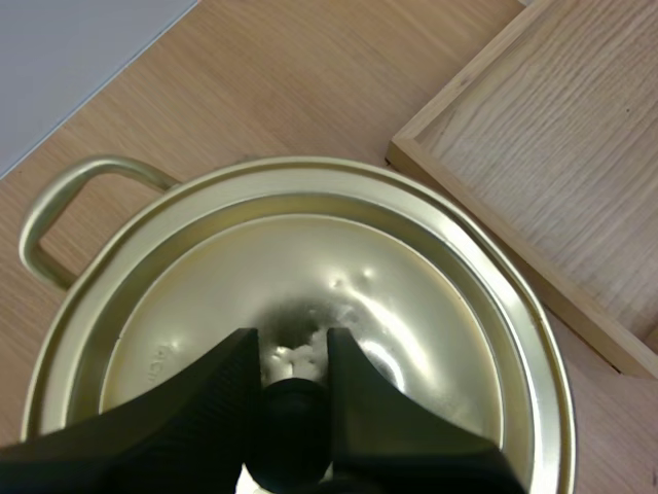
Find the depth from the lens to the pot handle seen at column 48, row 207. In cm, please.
The camera is 12.5 centimeters from the pot handle seen at column 48, row 207.
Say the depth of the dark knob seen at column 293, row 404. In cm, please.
About 10.7 centimeters from the camera.
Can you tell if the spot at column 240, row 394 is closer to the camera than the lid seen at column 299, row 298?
yes
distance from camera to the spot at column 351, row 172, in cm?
Looks like 13.8 centimeters.
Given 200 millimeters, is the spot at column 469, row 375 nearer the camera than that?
yes
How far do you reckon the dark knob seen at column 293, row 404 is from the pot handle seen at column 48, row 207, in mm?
Around 98 millimeters, point to point.
